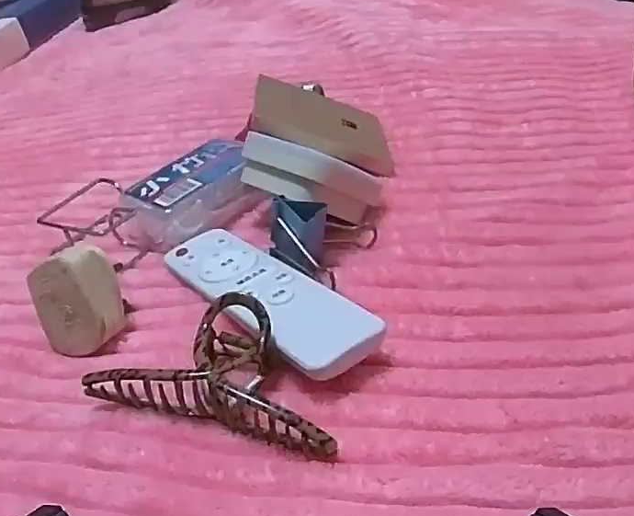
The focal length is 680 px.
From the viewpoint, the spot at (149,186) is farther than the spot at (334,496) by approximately 16 cm.
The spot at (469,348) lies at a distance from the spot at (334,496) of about 9 cm.
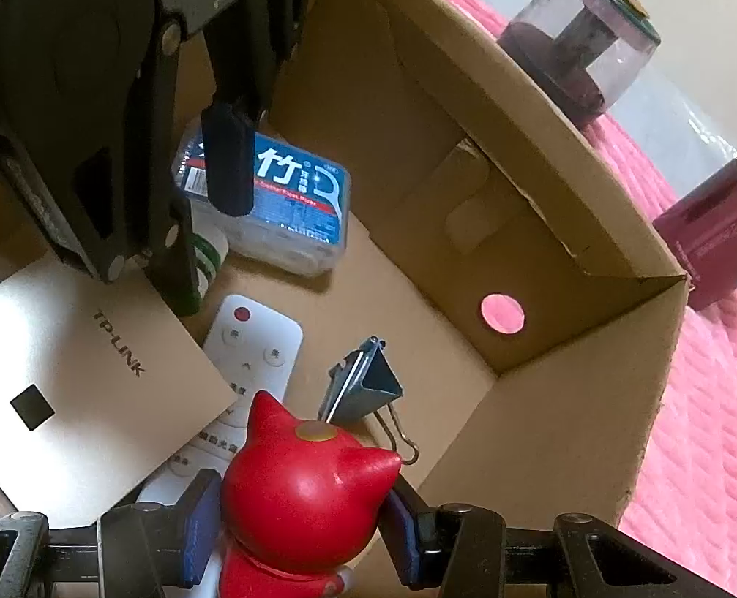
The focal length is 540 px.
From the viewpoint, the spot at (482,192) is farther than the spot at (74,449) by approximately 9 cm.
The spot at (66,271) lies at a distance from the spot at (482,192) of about 17 cm.
